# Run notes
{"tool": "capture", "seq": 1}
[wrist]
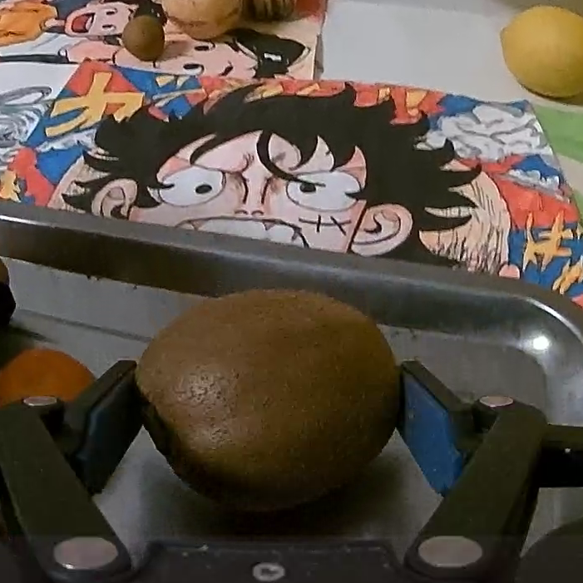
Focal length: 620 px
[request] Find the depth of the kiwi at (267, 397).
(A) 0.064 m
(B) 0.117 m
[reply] B
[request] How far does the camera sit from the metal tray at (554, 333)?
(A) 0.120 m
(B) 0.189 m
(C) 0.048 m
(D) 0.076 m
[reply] B
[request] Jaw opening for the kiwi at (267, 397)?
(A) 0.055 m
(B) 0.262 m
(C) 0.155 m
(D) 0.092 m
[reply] A
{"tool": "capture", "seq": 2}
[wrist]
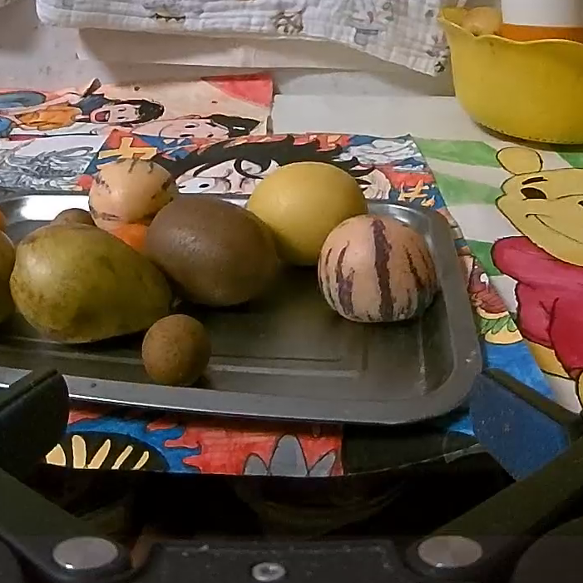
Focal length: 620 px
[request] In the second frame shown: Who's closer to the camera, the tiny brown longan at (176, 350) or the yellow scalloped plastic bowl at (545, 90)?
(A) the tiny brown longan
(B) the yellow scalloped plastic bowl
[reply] A
